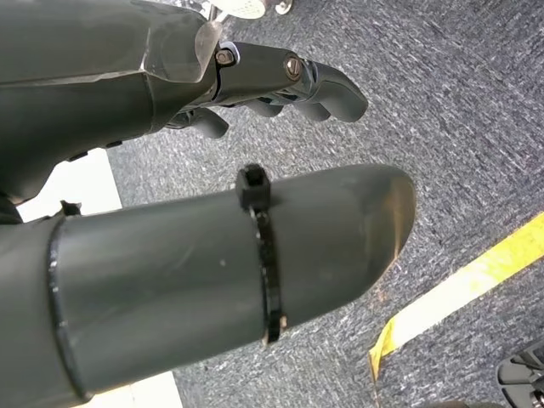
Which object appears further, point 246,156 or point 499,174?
point 246,156

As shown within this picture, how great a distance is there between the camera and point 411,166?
0.605 meters

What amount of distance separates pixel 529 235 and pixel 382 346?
0.937ft

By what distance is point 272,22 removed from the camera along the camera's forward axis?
0.861 metres

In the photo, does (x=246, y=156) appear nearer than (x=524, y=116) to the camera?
No

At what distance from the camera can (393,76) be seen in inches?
25.05

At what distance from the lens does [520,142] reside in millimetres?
499

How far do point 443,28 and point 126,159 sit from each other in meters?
1.147

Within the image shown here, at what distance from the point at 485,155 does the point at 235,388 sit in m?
0.730

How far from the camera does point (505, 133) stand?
1.681 ft

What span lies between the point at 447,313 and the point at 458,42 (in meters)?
0.415

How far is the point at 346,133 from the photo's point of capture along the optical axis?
0.697 metres

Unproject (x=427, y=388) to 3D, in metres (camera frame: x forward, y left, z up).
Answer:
(0.561, -0.241, -0.284)

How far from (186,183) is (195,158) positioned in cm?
8.0

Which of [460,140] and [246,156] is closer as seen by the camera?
[460,140]

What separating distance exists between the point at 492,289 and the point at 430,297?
0.291ft

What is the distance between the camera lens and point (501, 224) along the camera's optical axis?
0.507 m

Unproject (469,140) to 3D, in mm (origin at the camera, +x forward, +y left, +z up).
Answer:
(545, -293, 94)

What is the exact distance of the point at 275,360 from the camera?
78.5cm

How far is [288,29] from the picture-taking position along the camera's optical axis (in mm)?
821

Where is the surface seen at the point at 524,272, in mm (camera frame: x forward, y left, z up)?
(485, -334, -91)
